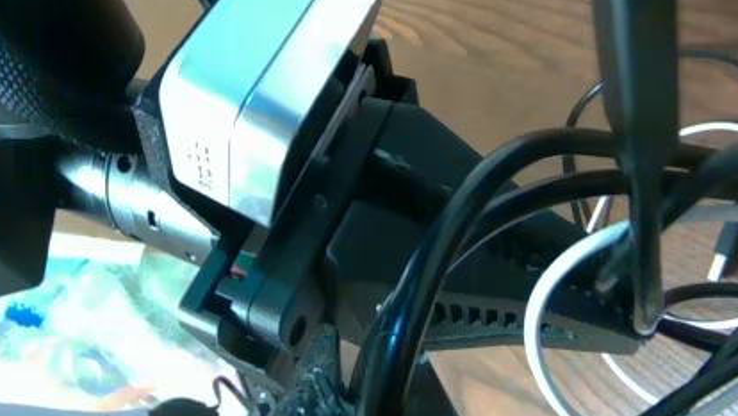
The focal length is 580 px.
**Question:** Is the spot at (439, 81) less than 100 centimetres out from the lens? Yes or no?
**Answer:** yes

**Question:** i need the depth for the spot at (123, 52)
**Answer:** 17.0 centimetres

**Question:** Is the spot at (434, 16) at less than 100 centimetres from the camera? Yes or no?
**Answer:** yes

**Question:** In this image, is the spot at (9, 86) over 30 centimetres away from the camera? Yes or no?
**Answer:** no

**Question:** What is the Euclidean distance between the spot at (434, 16) and the spot at (109, 43)?
**Answer:** 39.4 centimetres

**Question:** Judging from the image, how far is the spot at (123, 52) from the spot at (104, 122)?
**Answer:** 2.2 centimetres

